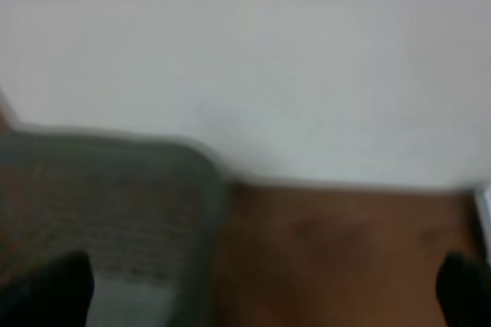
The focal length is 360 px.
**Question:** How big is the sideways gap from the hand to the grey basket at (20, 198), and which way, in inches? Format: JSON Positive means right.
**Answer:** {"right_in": -10.8}

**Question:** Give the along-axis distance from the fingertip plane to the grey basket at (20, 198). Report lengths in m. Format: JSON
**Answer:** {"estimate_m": 0.265}

